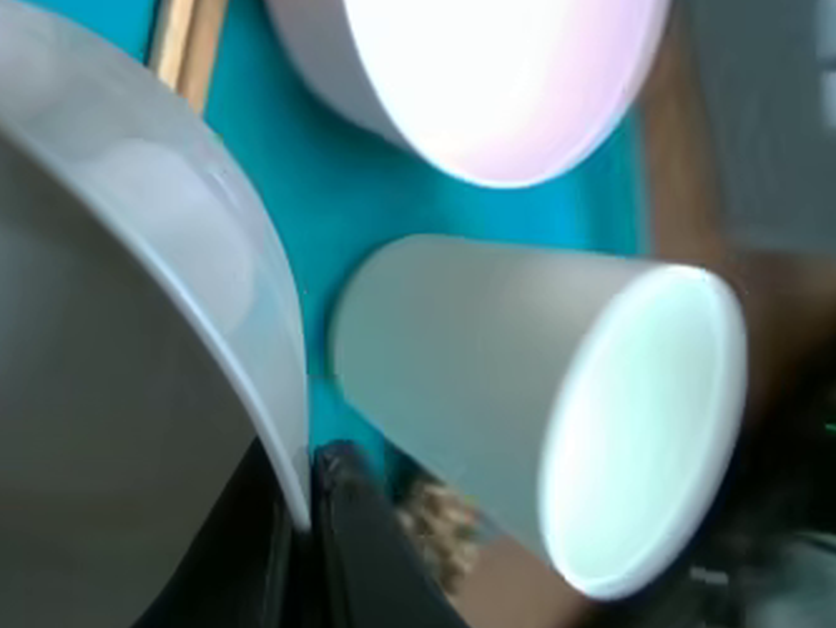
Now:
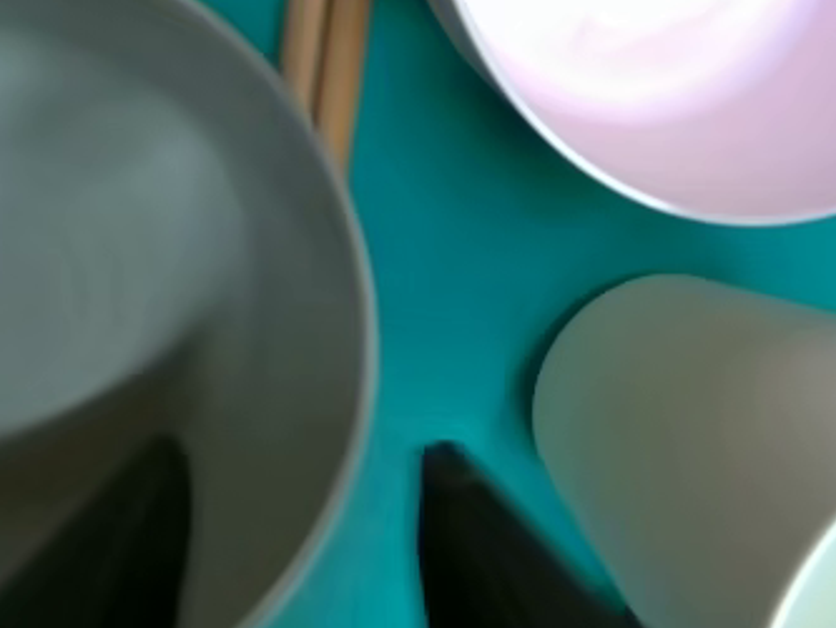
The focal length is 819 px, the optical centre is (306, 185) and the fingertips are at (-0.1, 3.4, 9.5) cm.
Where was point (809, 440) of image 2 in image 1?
[535, 322]
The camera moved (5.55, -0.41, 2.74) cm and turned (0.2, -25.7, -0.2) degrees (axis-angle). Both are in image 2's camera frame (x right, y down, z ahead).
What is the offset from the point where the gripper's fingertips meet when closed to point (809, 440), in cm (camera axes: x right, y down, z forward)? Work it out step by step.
Match in image 1: (535, 322)
Lens distortion: small
With the camera's turn undone = (535, 322) rotated by (-0.2, 25.7, 0.2) degrees = (1026, 366)
Parallax in x = 1026 - 809 = 217 px
Pixels from centre = 1026 - 306 = 720 px
Depth = (focal length * move right - pixels from centre * move ahead) / parallax = (819 * 5.55 - 720 * 2.74) / 217 = (4545.45 - 1972.8) / 217 = 2572.65 / 217 = 11.9 cm
Right of the camera = (x - centre x) * depth / focal length = (809 - 306) * 11.9 / 819 = 7.3 cm
Down from the camera = (y - centre y) * depth / focal length = (440 - 185) * 11.9 / 819 = 3.7 cm
Offset = (right, down, depth) - fingertips = (7.3, 3.7, 11.9) - (-0.1, 3.4, 9.5) = (7.4, 0.3, 2.4) cm
Between the fingers? no
